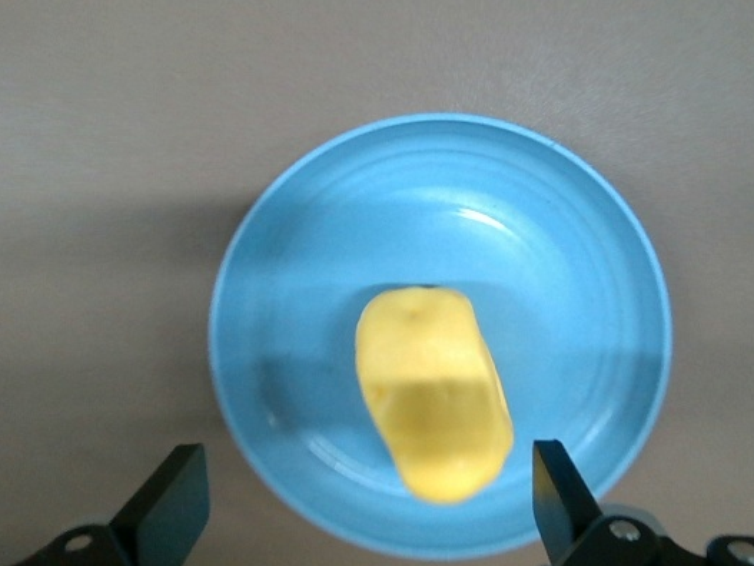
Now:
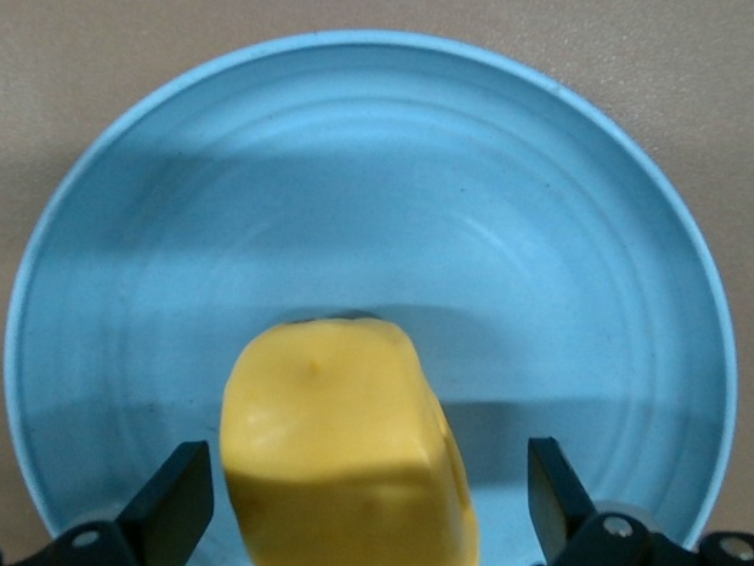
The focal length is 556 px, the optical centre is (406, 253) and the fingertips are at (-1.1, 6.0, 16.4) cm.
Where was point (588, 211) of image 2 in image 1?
[575, 218]
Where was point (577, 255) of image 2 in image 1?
[569, 246]
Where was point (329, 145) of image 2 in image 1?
[409, 181]
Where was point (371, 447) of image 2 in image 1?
[450, 359]
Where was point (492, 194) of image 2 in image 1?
[514, 208]
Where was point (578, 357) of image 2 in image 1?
[572, 313]
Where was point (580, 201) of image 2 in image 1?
[569, 211]
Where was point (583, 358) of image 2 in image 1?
[575, 314]
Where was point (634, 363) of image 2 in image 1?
[609, 315]
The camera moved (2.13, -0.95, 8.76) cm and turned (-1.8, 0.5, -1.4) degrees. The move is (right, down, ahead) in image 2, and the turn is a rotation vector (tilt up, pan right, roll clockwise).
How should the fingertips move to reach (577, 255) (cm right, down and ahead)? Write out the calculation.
In image 1: (569, 246)
Lens distortion: small
With the camera's turn undone = (569, 246) rotated by (1.8, -0.5, 1.4) degrees = (564, 232)
Shift in y = 232 − 255 = -23 px
Pixels from centre = 232 − 253 = -21 px
Depth = (focal length × move down − pixels from centre × move ahead) / shift = (556 × (-0.95) − (-21) × 8.76) / (-23) = (-528.2 − (-183.96)) / (-23) = -344.24 / (-23) = 15.0 cm
Right of the camera = (x − centre x) × depth / focal length = (577 − 406) × 15.0 / 556 = 4.6 cm
Down from the camera = (y − centre y) × depth / focal length = (255 − 253) × 15.0 / 556 = 0.1 cm
From the fingertips = (right, down, depth) − fingertips = (4.6, 0.1, 15.0) − (-1.1, 6.0, 16.4) = (5.7, -5.9, -1.4) cm
Would closing now pinch that exact spot? no
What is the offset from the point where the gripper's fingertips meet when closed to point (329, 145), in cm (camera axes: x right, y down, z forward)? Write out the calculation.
In image 1: (409, 181)
Lens distortion: small
With the camera's turn undone = (409, 181) rotated by (1.8, -0.5, 1.4) degrees = (406, 163)
Shift in x = 406 − 329 = 77 px
Pixels from centre = 406 − 406 = 0 px
Depth = (focal length × move right − pixels from centre × move ahead) / shift = (556 × 2.13 − 0 × 8.76) / 77 = (1184.28 − 0) / 77 = 1184.28 / 77 = 15.4 cm
Right of the camera = (x − centre x) × depth / focal length = (329 − 406) × 15.4 / 556 = -2.1 cm
Down from the camera = (y − centre y) × depth / focal length = (145 − 253) × 15.4 / 556 = -3.0 cm
From the fingertips = (right, down, depth) − fingertips = (-2.1, -3.0, 15.4) − (-1.1, 6.0, 16.4) = (-1.0, -9.0, -1.0) cm
Would closing now pinch that exact spot? no
